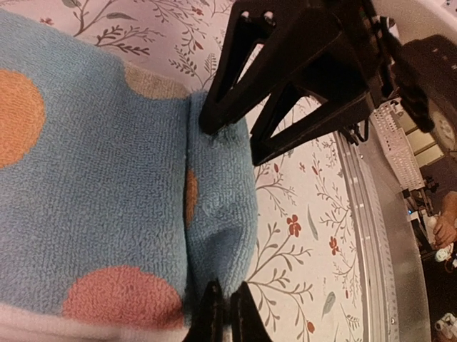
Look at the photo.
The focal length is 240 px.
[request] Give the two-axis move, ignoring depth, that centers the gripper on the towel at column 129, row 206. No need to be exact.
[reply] left 4 cm, then up 4 cm
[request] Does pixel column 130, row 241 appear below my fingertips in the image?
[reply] no
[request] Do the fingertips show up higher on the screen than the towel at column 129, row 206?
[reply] no
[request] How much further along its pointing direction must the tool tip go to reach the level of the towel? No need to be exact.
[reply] around 1 cm
